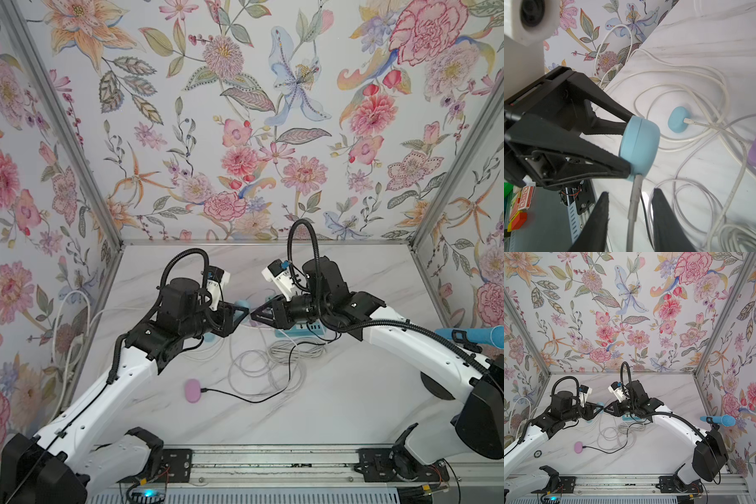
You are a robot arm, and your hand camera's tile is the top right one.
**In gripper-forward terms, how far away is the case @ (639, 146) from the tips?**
Around 0.017 metres forward.

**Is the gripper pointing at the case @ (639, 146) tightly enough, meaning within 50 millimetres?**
Yes.

